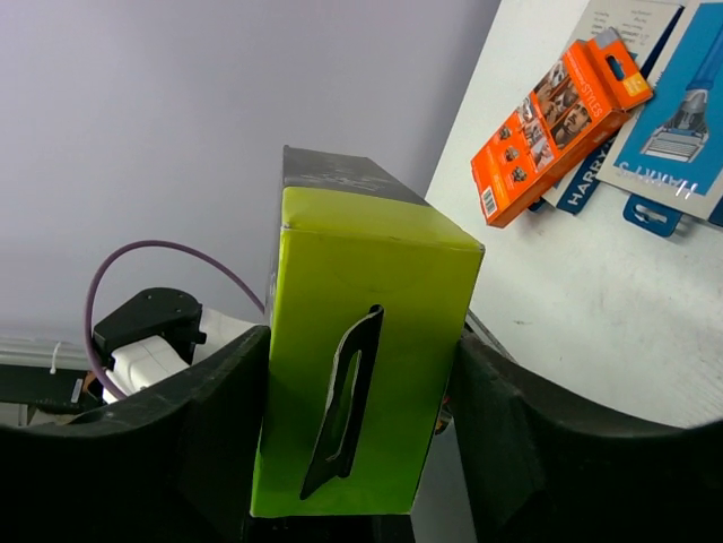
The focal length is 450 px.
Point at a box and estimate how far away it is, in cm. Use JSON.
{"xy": [375, 274], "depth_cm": 11.4}
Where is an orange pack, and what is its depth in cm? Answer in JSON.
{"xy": [576, 108], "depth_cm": 40.4}
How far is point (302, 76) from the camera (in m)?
0.666
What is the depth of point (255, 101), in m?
0.665
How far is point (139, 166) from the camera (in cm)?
66.1
